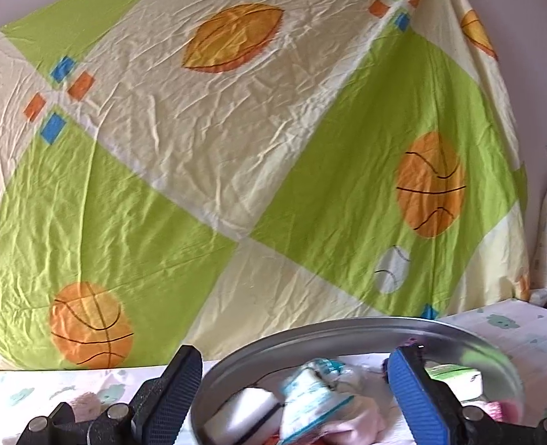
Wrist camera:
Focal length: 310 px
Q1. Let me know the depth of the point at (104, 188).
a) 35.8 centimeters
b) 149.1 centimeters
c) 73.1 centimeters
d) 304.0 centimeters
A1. a) 35.8 centimeters

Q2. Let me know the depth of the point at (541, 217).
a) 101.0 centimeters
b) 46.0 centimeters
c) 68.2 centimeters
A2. b) 46.0 centimeters

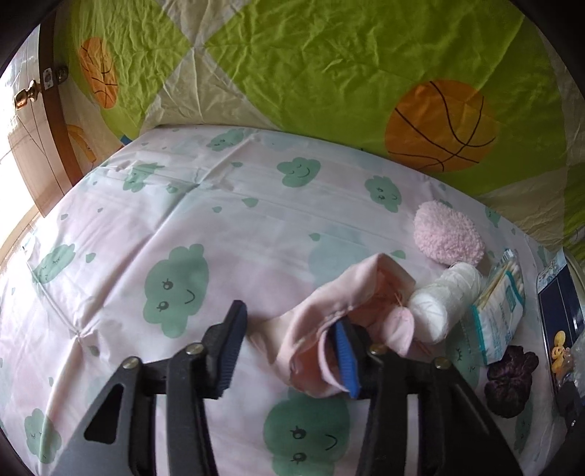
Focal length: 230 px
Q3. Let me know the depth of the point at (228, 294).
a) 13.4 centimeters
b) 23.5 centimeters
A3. a) 13.4 centimeters

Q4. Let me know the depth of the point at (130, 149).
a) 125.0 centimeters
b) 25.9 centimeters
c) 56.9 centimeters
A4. b) 25.9 centimeters

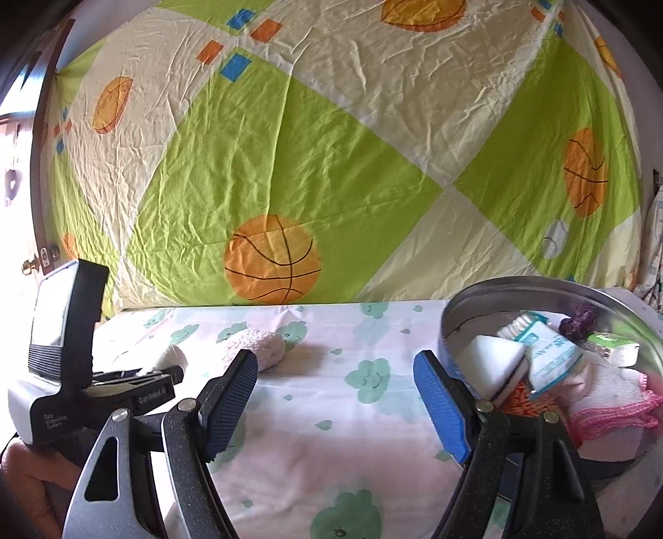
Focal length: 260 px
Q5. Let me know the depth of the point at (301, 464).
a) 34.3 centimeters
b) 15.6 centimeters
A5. b) 15.6 centimeters

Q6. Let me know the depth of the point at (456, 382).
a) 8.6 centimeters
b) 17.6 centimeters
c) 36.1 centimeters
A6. a) 8.6 centimeters

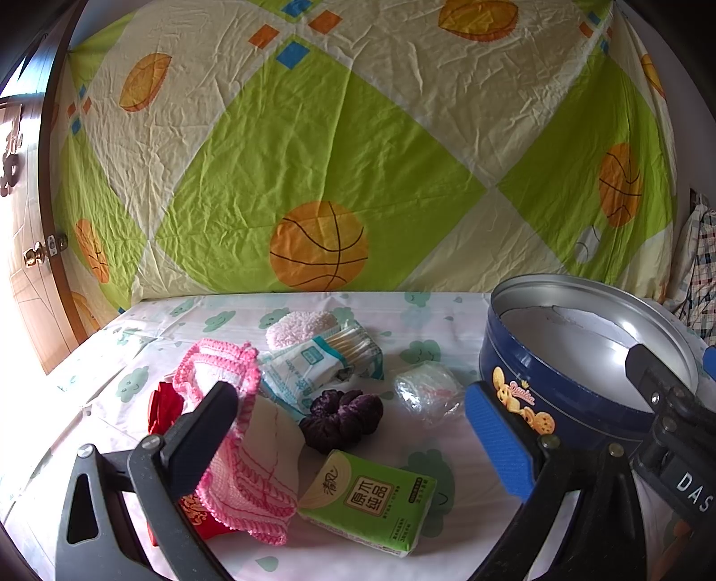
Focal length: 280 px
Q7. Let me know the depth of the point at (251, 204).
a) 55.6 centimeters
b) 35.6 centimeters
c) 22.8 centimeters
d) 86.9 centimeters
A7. b) 35.6 centimeters

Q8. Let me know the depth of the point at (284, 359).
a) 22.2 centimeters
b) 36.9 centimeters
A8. a) 22.2 centimeters

